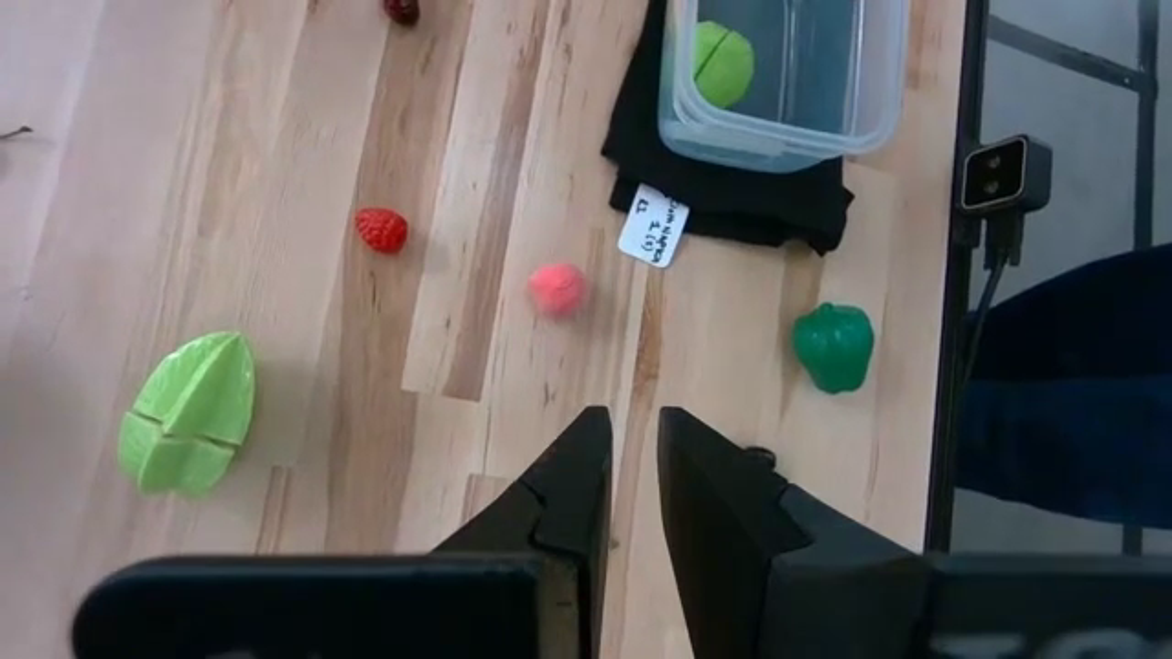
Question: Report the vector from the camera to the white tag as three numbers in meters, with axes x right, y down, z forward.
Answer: (0.039, -0.065, 0.368)

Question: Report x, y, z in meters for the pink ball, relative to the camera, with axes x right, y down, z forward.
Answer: (-0.017, -0.030, 0.329)

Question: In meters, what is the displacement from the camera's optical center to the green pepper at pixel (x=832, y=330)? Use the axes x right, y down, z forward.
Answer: (0.146, -0.003, 0.357)

